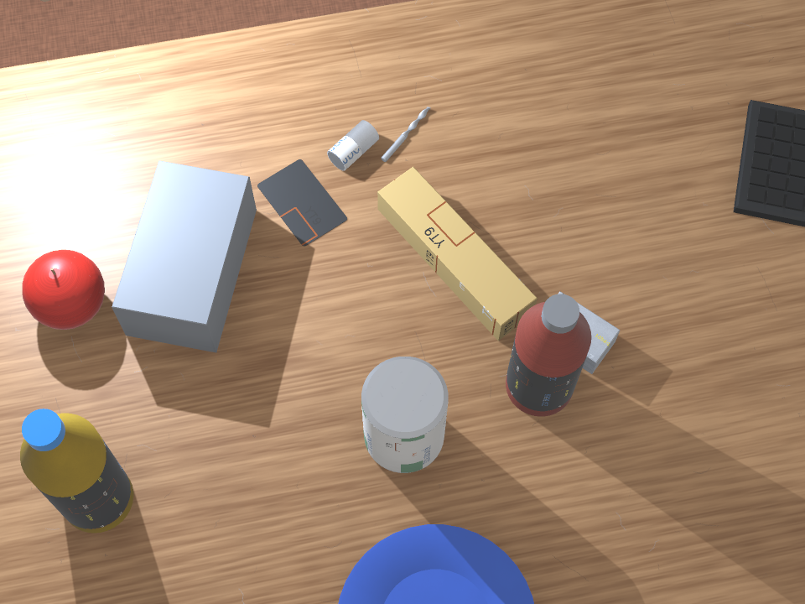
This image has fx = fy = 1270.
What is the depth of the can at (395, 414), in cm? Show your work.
True span: about 7.1 cm
Edge pixels: (362, 414), (446, 414)
Span in the image = 446 - 362 = 84 px
Depth = focal length * true span / span in the image = 1270 * 7.1 / 84 = 107.3 cm
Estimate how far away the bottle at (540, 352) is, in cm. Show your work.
True span: about 6.1 cm
Edge pixels: (513, 343), (582, 366)
Span in the image = sqrt((582 - 513)^2 + (366 - 343)^2) = 73 px
Depth = focal length * true span / span in the image = 1270 * 6.1 / 73 = 106.1 cm
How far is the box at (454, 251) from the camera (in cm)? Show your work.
True span: about 5.3 cm
Edge pixels: (434, 270), (475, 233)
Span in the image = sqrt((475 - 434)^2 + (270 - 233)^2) = 55 px
Depth = focal length * true span / span in the image = 1270 * 5.3 / 55 = 122.4 cm
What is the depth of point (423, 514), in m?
1.144
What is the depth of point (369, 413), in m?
1.068
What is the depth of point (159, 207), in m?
1.194
